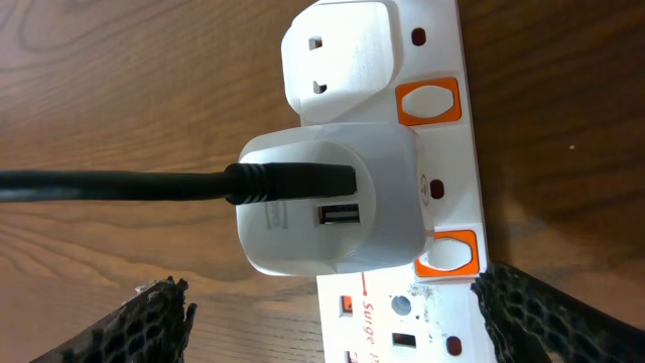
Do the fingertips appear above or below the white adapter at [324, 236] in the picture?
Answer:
The fingertips appear below the white adapter at [324, 236] in the picture.
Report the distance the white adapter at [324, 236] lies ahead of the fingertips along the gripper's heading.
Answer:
Around 1.3cm forward.
